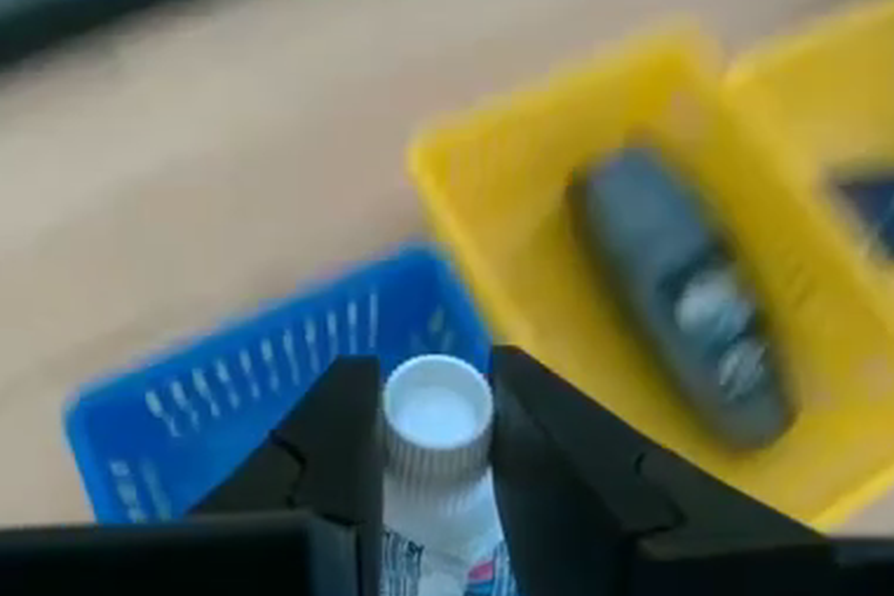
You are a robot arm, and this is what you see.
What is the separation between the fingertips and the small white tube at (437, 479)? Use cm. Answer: 2 cm
